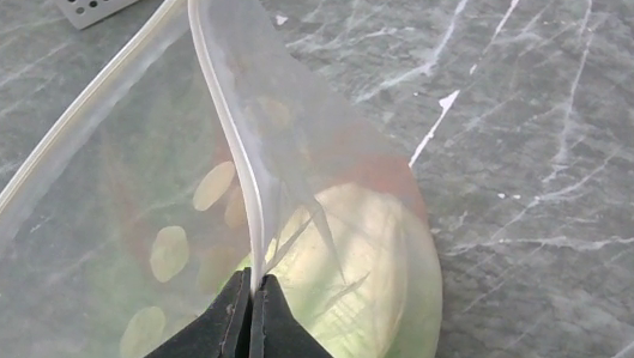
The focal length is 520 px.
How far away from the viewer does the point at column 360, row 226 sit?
16.9 cm, roughly.
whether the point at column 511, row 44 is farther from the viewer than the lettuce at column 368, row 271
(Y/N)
Y
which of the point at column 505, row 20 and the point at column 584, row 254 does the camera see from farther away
It's the point at column 505, row 20.
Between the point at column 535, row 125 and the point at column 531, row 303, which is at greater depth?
The point at column 535, row 125, by depth.
